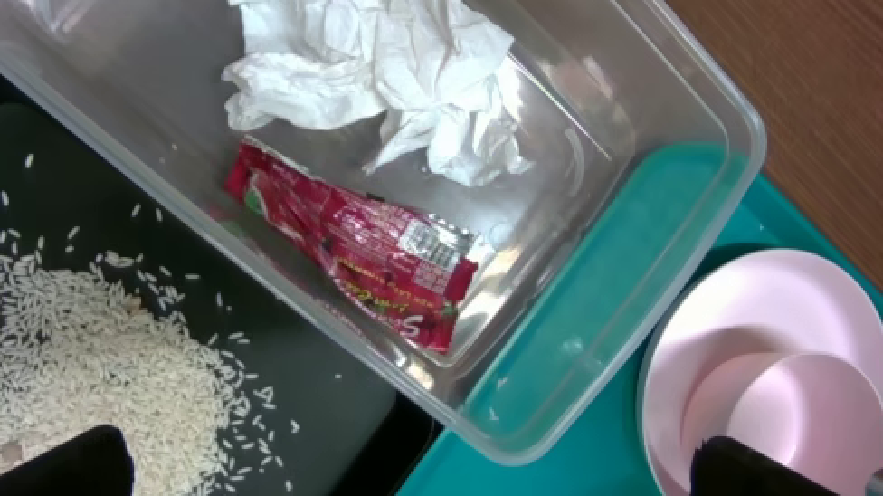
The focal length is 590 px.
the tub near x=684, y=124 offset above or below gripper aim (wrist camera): Up 0.5 cm.
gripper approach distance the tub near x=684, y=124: 20.6 cm.
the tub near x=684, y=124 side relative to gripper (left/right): Right.
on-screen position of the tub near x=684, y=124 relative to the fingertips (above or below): Above.
